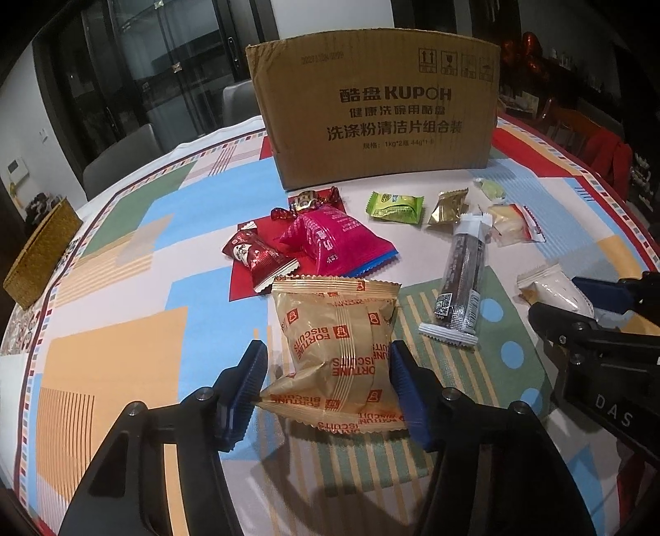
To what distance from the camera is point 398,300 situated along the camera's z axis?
14.7 centimetres

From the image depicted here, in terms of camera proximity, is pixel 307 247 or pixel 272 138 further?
pixel 272 138

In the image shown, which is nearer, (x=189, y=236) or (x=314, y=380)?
(x=314, y=380)

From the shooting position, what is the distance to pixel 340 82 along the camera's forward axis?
15.8 centimetres

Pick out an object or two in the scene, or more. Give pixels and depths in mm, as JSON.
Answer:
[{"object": "gold biscuit packet", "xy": [336, 342], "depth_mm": 97}]

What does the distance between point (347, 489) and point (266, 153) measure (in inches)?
15.25

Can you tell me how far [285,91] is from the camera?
16.0cm

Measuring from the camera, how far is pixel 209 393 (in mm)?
73

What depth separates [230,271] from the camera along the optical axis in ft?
0.601

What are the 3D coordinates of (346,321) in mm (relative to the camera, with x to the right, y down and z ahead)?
(8, 17, 104)

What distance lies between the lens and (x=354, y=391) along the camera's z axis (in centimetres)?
9.2

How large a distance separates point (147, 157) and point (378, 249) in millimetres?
828

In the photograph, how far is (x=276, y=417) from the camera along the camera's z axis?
4.50 inches

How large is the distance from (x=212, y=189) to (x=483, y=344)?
324mm

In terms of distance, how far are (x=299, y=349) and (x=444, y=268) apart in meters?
0.111

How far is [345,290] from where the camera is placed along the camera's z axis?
12.4 centimetres

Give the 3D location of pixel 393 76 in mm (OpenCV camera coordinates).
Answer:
(55, -168, 153)

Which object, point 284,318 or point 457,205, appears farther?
point 457,205
